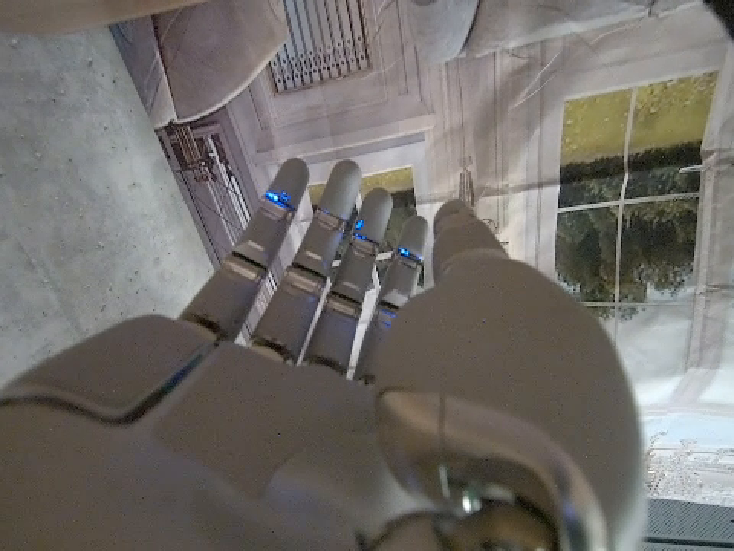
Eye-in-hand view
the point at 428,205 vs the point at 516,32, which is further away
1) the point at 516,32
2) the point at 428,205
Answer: 2
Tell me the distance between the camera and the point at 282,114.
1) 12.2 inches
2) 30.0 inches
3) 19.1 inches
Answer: 3
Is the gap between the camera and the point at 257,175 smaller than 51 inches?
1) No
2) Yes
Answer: 2
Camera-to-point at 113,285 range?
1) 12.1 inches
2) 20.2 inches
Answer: 2
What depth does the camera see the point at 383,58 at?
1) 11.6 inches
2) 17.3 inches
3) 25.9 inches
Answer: 2
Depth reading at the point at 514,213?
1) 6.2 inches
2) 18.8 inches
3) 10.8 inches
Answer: 2
